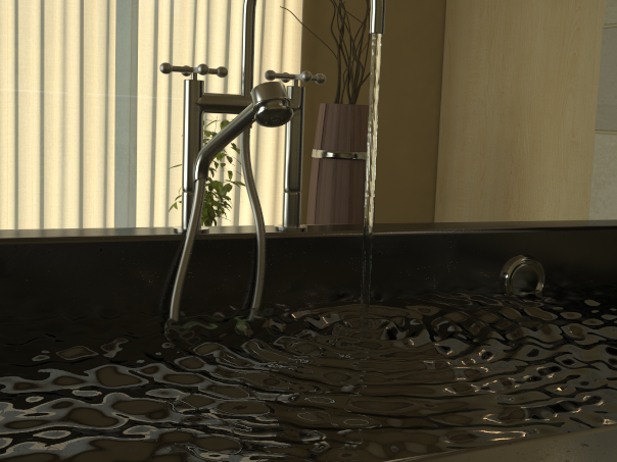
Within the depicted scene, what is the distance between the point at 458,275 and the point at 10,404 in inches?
33.2

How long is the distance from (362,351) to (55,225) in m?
2.49

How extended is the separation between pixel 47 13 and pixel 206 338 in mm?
2425

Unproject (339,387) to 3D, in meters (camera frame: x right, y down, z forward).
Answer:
(0.03, 0.17, 1.00)

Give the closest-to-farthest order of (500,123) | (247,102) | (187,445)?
(187,445) < (247,102) < (500,123)

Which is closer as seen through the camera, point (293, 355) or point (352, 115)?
point (293, 355)

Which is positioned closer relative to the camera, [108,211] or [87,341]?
[87,341]

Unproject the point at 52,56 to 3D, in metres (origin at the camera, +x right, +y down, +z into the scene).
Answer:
(-0.91, -0.62, 3.32)

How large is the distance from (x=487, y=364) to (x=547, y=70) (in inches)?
98.3

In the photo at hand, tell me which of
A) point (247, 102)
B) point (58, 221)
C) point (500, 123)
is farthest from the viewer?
point (500, 123)

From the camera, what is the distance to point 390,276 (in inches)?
58.7

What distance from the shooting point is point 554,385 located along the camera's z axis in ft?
3.35

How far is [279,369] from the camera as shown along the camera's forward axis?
1.05 meters

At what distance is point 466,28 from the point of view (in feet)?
12.6

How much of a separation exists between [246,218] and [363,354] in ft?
8.57

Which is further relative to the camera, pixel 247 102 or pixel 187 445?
pixel 247 102

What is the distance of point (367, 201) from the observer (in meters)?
1.25

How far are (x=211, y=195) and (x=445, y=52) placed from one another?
154 cm

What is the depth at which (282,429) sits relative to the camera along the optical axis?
0.86m

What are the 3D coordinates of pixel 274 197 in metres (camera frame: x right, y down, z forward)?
(-0.14, -0.14, 3.75)

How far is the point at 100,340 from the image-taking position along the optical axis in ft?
3.82

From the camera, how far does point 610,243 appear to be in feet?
5.50

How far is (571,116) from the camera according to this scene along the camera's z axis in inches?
128
